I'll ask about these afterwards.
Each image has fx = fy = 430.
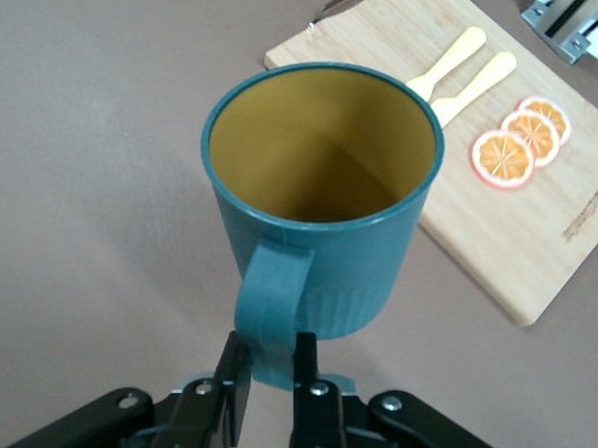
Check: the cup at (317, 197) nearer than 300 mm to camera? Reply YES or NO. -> YES
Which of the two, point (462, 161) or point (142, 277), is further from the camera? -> point (462, 161)
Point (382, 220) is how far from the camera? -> 125 mm
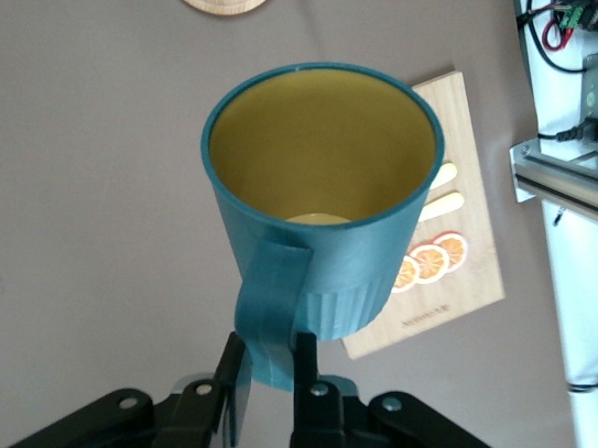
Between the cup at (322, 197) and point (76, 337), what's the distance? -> 467 mm
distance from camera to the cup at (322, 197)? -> 217 mm
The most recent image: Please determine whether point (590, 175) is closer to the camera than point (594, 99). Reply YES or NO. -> YES
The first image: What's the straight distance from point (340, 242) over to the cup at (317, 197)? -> 98 mm
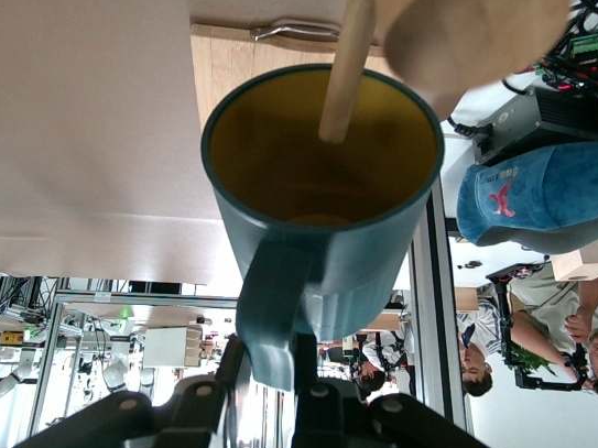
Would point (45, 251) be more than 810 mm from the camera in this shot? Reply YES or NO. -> YES
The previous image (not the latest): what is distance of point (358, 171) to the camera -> 194 mm
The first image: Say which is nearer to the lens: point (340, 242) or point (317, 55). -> point (340, 242)
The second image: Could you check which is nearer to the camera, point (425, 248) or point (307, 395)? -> point (307, 395)
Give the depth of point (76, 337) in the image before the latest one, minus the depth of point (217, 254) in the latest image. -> -728 mm
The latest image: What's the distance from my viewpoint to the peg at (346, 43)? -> 117 mm
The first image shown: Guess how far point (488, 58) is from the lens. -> 433 mm
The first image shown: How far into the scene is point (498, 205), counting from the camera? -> 373 mm
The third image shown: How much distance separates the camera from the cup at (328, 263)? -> 131 mm
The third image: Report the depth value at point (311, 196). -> 212 mm
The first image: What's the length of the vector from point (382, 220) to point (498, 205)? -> 291 mm
